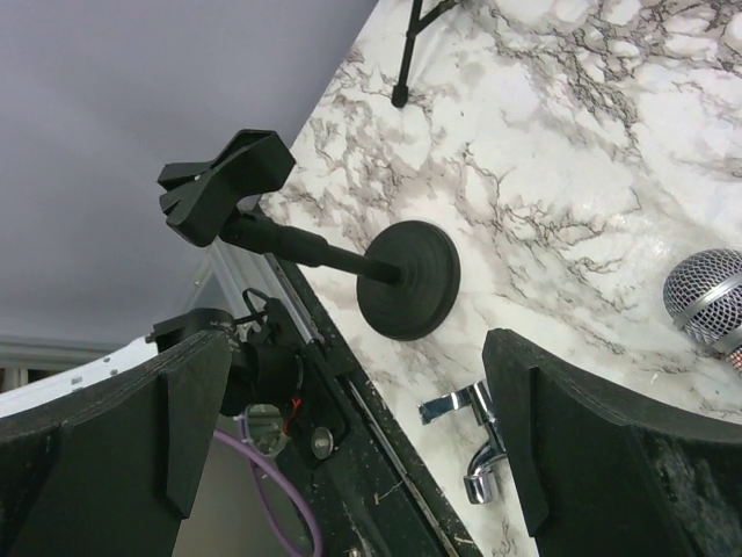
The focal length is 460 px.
Please state how far the black round-base clip stand at pixel <408, 272> has to travel left/right, up/down and forward/back, in directions relative to the camera, to get to the glittery silver microphone at pixel <702, 295>. Measure in millimeters. Positive means right and up and forward. Answer in JSON.
Answer:
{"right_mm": 134, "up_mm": -15, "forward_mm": -173}
What lateral direction should the gripper take to approach the chrome faucet at pixel <475, 395>? Answer in JSON.
Answer:
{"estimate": "right"}
The chrome faucet at pixel <475, 395> stays where it is. Does the glittery silver microphone at pixel <702, 295> need to move up or down in the image to get there? Answer in JSON.
Answer:
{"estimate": "down"}
